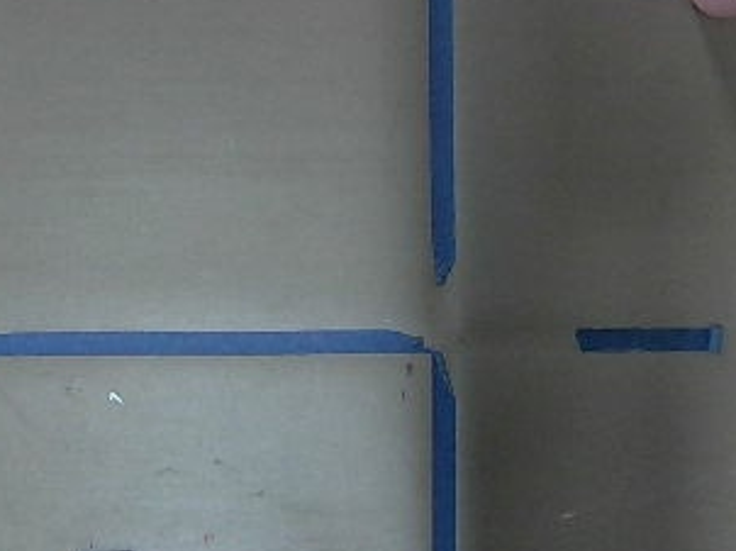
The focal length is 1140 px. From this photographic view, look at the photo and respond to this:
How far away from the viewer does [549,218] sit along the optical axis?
19.00 inches

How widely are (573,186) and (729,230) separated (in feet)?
0.226

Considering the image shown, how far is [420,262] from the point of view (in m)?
0.489

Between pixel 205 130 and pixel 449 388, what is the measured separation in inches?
5.98

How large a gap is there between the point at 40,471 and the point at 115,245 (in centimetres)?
10.5

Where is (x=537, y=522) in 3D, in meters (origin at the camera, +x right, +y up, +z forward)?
(0.073, -0.106, 0.503)

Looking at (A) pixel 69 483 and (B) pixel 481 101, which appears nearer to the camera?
(B) pixel 481 101

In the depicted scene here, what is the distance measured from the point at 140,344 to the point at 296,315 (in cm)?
6.8

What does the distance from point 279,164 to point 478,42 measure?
0.326 feet

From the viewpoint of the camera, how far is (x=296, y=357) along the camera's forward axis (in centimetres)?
49.8

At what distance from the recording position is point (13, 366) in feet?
1.657

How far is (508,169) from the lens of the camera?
48.0 centimetres

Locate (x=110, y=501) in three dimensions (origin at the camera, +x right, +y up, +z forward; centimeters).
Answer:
(-11.1, -9.7, 51.2)

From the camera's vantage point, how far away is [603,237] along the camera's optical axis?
48.3 centimetres

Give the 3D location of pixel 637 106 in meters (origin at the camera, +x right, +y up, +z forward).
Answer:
(0.114, 0.071, 0.473)

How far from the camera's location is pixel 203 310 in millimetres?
497

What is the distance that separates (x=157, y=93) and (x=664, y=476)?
0.893 ft

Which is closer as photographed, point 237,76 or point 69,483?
point 237,76

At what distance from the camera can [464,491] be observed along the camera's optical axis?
0.503m

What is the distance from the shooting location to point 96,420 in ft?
1.663
